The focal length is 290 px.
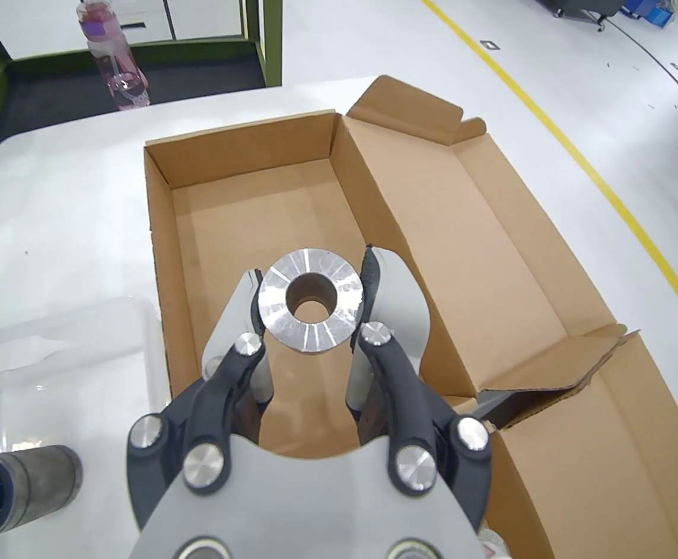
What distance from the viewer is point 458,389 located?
23.1 cm

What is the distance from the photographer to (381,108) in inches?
12.71

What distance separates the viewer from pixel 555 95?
5.528 ft

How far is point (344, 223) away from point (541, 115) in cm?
189.7

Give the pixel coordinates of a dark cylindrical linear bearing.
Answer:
(17, 491)

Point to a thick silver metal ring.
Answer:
(275, 314)

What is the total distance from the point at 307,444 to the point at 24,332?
224mm

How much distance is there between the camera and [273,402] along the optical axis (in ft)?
0.831

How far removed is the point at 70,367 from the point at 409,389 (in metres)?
0.312

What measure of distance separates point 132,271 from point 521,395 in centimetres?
37.3

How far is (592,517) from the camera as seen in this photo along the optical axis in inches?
8.24

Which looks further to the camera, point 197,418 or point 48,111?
point 48,111

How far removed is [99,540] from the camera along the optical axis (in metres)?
0.198

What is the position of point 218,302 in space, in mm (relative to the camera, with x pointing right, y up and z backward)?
(-123, -23, -279)

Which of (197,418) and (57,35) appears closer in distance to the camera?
(197,418)

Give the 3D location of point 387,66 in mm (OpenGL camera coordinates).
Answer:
(267, 1193, -1521)

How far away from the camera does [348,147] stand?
31.3 cm

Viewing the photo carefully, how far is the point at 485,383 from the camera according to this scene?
0.728ft

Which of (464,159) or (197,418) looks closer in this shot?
(197,418)
